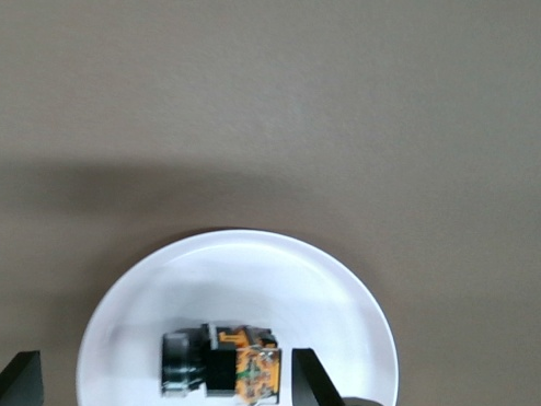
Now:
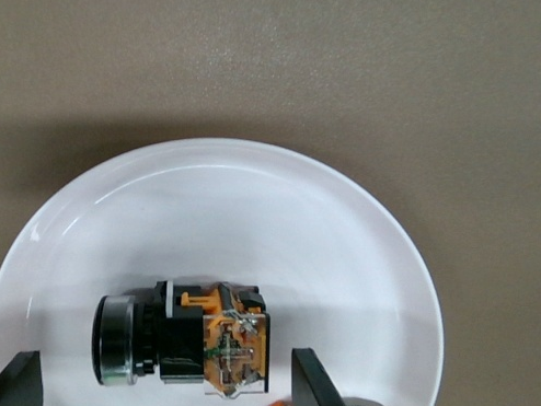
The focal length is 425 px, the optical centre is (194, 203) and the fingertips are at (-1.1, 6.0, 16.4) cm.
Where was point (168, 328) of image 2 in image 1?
[212, 357]
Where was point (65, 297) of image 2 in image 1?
[135, 332]
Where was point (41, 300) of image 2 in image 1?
[118, 335]
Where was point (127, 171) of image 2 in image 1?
[183, 247]
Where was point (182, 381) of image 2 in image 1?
[219, 395]
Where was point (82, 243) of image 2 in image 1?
[150, 294]
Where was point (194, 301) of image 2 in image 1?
[229, 338]
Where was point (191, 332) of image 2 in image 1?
[227, 360]
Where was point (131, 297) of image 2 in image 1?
[185, 334]
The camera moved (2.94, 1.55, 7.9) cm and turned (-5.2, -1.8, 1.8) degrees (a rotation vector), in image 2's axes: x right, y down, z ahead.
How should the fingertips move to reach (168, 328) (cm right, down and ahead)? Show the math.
Match in image 1: (212, 357)
Lens distortion: small
Without the rotation = (212, 357) rotated by (5.2, 1.8, -1.8) degrees = (229, 314)
Shift in x = 229 − 168 = 61 px
Pixels from centre = 229 − 194 = 35 px
Depth = (focal length × move right − pixels from centre × move ahead) ÷ shift = (425 × 2.94 − 35 × 7.9) ÷ 61 = (1249.5 − 276.5) ÷ 61 = 973 ÷ 61 = 16.0 cm
Right of the camera = (x − centre x) × depth ÷ focal length = (168 − 194) × 16.0 ÷ 425 = -1.0 cm
Down from the camera = (y − centre y) × depth ÷ focal length = (328 − 203) × 16.0 ÷ 425 = 4.7 cm
From the fingertips = (right, down, depth) − fingertips = (-1.0, 4.7, 16.0) − (-1.1, 6.0, 16.4) = (0.1, -1.3, -0.4) cm
Between the fingers? maybe
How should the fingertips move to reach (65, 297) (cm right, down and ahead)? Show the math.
Match in image 1: (135, 332)
Lens distortion: small
Without the rotation = (135, 332) rotated by (5.2, 1.8, -1.8) degrees = (153, 292)
Shift in x = 153 − 65 = 88 px
Pixels from centre = 153 − 194 = -41 px
Depth = (focal length × move right − pixels from centre × move ahead) ÷ shift = (425 × 2.94 − (-41) × 7.9) ÷ 88 = (1249.5 − (-323.9)) ÷ 88 = 1573.4 ÷ 88 = 17.9 cm
Right of the camera = (x − centre x) × depth ÷ focal length = (65 − 194) × 17.9 ÷ 425 = -5.4 cm
Down from the camera = (y − centre y) × depth ÷ focal length = (297 − 203) × 17.9 ÷ 425 = 4.0 cm
From the fingertips = (right, down, depth) − fingertips = (-5.4, 4.0, 17.9) − (-1.1, 6.0, 16.4) = (-4.3, -2.0, 1.5) cm
Between the fingers? no
